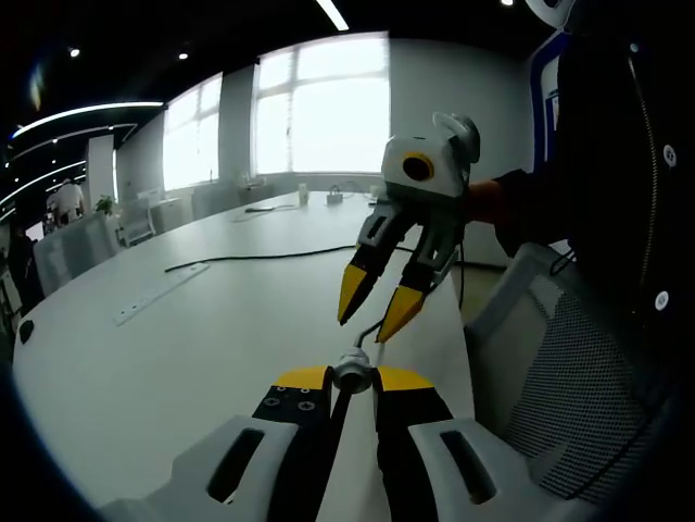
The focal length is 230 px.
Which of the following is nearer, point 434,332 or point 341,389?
point 341,389

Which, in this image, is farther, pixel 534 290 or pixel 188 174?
pixel 188 174

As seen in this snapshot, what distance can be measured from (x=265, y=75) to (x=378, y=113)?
167.8cm

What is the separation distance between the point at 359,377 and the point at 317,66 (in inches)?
118.23

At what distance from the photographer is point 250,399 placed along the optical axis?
20.1 cm

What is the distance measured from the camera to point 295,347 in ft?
0.939

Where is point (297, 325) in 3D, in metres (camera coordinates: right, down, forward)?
(-0.082, 0.093, 0.328)

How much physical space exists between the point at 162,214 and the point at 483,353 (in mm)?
3840

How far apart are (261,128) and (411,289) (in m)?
3.109

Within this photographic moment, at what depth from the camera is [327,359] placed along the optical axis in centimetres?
26.9

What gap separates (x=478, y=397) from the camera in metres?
0.218

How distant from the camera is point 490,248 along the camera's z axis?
87.50 inches

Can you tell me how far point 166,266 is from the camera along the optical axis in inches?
19.68

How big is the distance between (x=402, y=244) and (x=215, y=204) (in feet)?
8.724

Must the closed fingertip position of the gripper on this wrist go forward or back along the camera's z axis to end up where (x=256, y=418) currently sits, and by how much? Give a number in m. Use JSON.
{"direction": "back", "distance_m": 0.057}

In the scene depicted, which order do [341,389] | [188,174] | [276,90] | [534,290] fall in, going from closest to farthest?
1. [341,389]
2. [534,290]
3. [276,90]
4. [188,174]

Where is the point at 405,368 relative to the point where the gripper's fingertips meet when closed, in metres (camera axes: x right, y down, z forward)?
(0.062, 0.069, 0.139)

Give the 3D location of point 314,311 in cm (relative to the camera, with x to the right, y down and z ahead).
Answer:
(-6.0, 7.8, 36.3)

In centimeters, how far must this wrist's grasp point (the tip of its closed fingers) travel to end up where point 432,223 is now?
13.9

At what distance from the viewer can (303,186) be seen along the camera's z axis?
1.588 m

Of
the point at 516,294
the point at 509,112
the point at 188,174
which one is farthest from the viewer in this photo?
the point at 188,174

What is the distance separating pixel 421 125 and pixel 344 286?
2.324 m

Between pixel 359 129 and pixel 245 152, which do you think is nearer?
pixel 359 129

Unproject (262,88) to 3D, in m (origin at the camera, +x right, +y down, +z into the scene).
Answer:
(-1.171, -2.285, 2.197)

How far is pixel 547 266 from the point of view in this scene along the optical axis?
198 millimetres

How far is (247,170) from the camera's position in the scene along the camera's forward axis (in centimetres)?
263.7

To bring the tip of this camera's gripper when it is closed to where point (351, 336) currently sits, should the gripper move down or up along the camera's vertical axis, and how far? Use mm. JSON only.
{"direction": "down", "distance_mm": 43}
